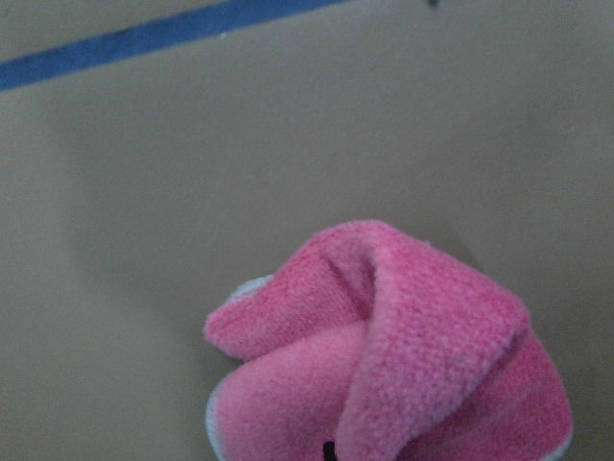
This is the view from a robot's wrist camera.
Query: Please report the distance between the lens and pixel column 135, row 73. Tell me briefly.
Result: The distance between the lens and pixel column 135, row 73 is 6.3 in.
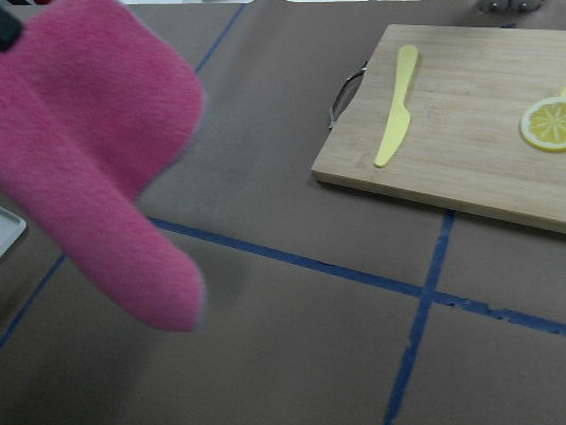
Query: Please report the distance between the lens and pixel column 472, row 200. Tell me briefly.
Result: The distance between the lens and pixel column 472, row 200 is 16.6 in.
